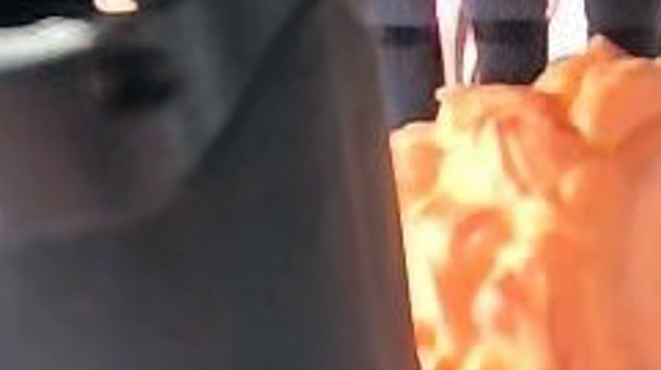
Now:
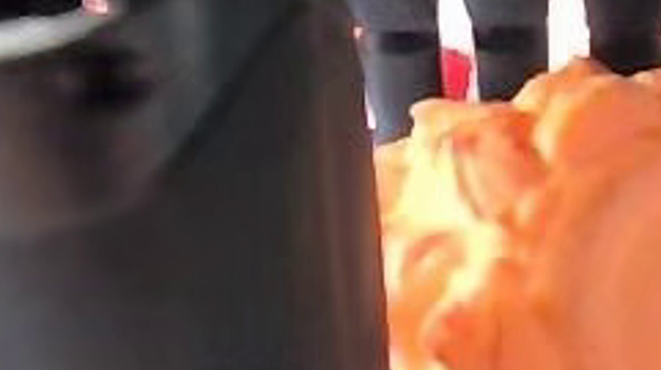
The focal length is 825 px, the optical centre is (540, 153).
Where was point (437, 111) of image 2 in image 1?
moved
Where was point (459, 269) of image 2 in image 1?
moved
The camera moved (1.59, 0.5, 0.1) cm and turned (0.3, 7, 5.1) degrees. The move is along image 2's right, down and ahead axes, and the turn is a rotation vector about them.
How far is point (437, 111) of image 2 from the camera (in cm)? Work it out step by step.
In image 1: it moved, so can't triangulate
Depth ~ 12.4 cm
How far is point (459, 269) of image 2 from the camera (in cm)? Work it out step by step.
In image 1: it moved, so can't triangulate
Depth ~ 10.7 cm
